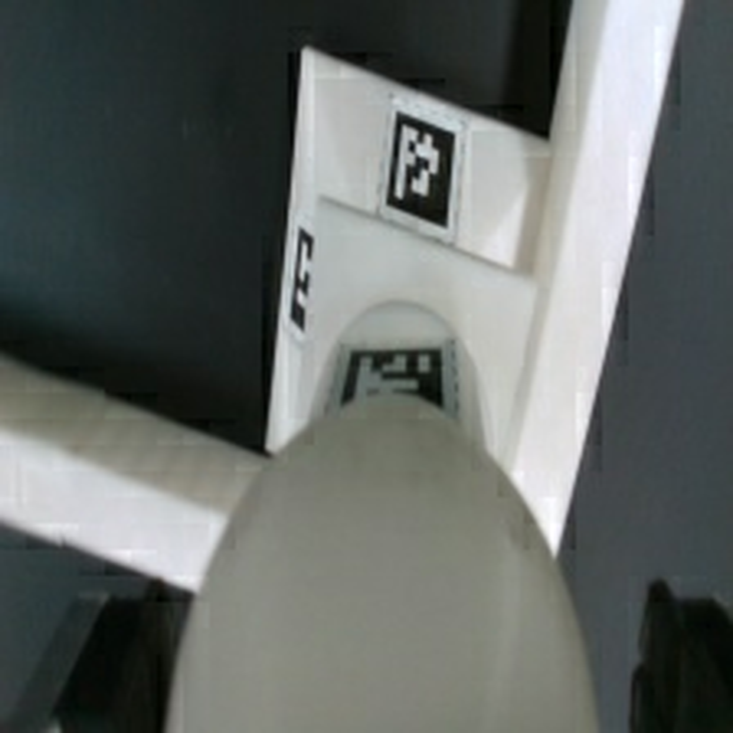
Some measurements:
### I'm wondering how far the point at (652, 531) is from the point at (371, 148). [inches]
About 5.6 inches.

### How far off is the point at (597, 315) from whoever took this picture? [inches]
About 6.3 inches.

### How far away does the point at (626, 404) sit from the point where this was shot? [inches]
About 7.8 inches.

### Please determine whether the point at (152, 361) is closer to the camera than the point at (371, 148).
No.

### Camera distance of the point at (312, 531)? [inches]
About 2.6 inches.

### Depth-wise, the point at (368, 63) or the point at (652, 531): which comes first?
The point at (368, 63).

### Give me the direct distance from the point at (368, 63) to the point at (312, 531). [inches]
About 5.1 inches.

